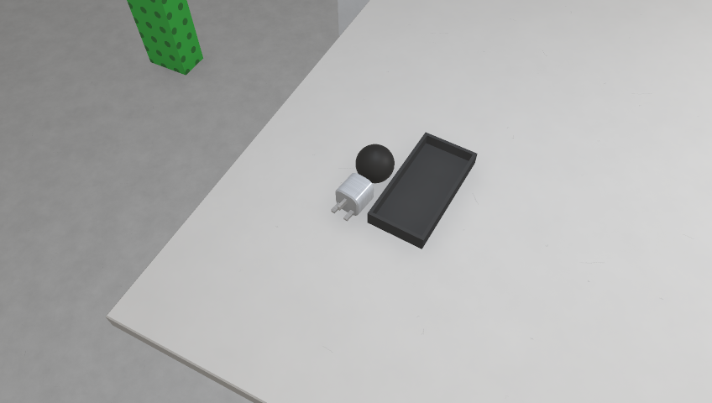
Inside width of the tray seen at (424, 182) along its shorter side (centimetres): 7.6 centimeters
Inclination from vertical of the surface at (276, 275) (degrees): 90°
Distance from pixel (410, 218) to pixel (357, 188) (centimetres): 8.7 centimeters
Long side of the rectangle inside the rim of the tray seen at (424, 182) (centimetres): 16.7 centimeters
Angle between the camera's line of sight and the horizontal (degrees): 54°
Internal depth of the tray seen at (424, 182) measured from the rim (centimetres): 1.7 centimeters
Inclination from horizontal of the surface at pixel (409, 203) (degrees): 0°
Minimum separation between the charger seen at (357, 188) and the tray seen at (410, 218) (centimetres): 1.0 centimeters
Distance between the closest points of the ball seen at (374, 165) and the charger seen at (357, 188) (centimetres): 0.9 centimeters
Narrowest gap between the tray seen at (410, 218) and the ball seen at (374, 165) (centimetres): 0.5 centimeters
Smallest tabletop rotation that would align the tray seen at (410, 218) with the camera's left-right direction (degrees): 59°
